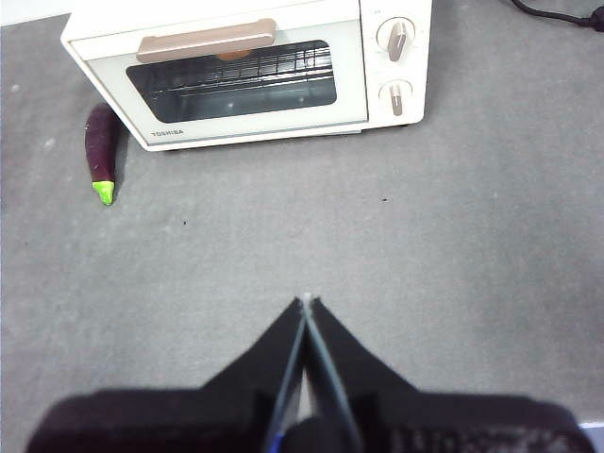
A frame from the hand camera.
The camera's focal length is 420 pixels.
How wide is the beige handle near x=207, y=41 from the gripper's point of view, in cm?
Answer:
2.3cm
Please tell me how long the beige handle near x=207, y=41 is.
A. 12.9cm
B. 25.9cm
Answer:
A
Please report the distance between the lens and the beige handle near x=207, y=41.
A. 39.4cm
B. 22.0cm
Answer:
A
